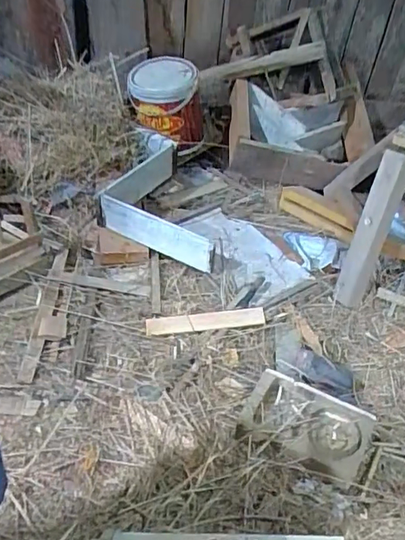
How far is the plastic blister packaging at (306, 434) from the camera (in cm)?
79.1
